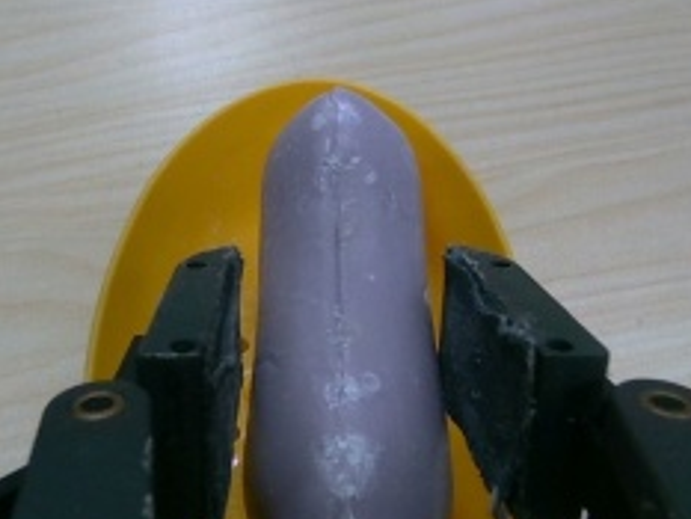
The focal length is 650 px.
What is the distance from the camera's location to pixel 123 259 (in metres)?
0.10

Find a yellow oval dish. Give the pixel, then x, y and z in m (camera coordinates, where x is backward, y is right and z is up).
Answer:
(152, 238), at (-0.113, -0.035, 0.004)

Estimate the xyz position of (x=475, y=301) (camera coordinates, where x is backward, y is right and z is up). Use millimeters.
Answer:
(-88, 17, -6)

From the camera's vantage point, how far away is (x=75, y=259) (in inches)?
6.91

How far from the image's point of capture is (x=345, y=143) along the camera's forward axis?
93mm

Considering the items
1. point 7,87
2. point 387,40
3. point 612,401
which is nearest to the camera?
point 612,401

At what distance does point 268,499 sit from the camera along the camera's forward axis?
7.4cm

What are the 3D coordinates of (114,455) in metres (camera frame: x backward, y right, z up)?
(-0.060, -0.022, -0.019)

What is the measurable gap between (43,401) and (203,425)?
9.9 centimetres

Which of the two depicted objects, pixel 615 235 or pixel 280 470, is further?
pixel 615 235

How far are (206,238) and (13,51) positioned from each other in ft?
0.50

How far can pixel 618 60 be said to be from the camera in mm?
247

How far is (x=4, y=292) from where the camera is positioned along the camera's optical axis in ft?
0.55

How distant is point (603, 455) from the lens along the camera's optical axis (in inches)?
2.79

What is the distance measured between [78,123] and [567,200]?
0.16 meters

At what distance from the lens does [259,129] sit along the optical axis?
133mm

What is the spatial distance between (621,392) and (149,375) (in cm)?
5.2

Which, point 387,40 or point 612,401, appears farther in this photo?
point 387,40
